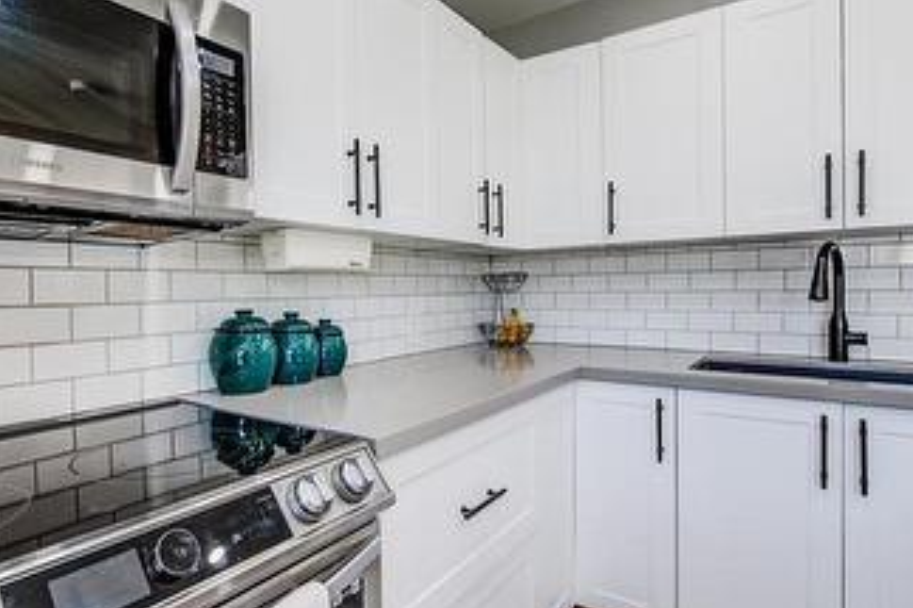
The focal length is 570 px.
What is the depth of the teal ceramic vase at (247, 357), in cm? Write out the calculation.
Edges: (242, 309), (242, 395)
Physical size ≈ 21.8 cm
Size in pixels = 395 - 309 = 86 px
Depth = focal length × physical size / size in pixels = 570 × 21.8 / 86 = 144.5 cm
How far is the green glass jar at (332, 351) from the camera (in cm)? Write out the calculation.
Edges: (329, 318), (331, 376)
Physical size ≈ 17.7 cm
Size in pixels = √((331 - 329)² + (376 - 318)²) = 58 px
Depth = focal length × physical size / size in pixels = 570 × 17.7 / 58 = 173.9 cm
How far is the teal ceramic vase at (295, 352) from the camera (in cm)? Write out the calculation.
Edges: (295, 311), (296, 384)
Physical size ≈ 20.5 cm
Size in pixels = √((296 - 295)² + (384 - 311)²) = 73 px
Depth = focal length × physical size / size in pixels = 570 × 20.5 / 73 = 160.1 cm
